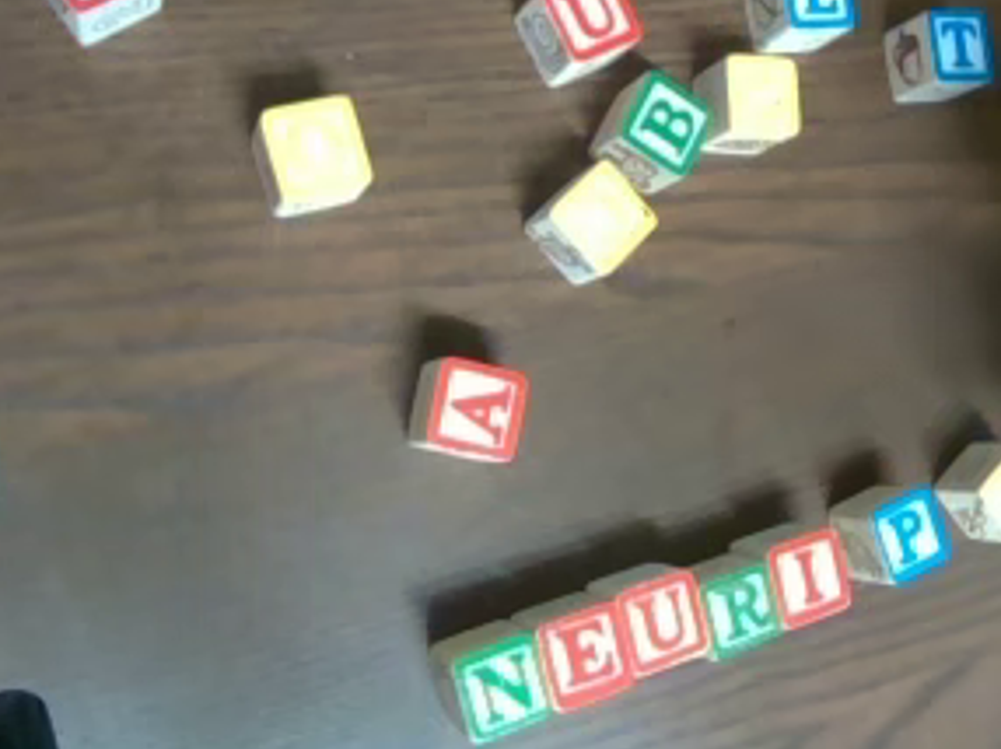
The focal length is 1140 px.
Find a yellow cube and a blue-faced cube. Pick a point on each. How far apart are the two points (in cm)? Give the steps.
Yellow cube: at (309, 152), depth ~ 36.4 cm
Blue-faced cube: at (799, 5), depth ~ 43.6 cm
Offset in the image plane ~ 18.3 cm
Depth offset = 43.6 - 36.4 = 7.2 cm
Distance = sqrt(offset in the image plane**2 + depth offset**2) = sqrt(18.3**2 + 7.2**2) = 19.7 cm
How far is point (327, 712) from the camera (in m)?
0.381
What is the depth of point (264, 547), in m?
0.378
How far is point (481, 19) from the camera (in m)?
0.420
